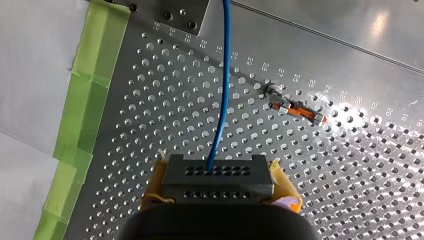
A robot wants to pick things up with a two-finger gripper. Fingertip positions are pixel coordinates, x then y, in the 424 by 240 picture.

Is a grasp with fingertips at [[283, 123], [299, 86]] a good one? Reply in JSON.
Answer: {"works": true}

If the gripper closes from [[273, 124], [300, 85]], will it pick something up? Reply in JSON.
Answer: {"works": true}

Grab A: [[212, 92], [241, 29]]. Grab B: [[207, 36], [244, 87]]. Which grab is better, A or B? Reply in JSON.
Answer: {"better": "A", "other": "blocked"}

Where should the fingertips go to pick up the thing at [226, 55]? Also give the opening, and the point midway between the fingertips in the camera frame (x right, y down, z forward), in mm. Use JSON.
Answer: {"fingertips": [[208, 67], [244, 59]], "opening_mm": 36, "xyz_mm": [13, -65, 299]}

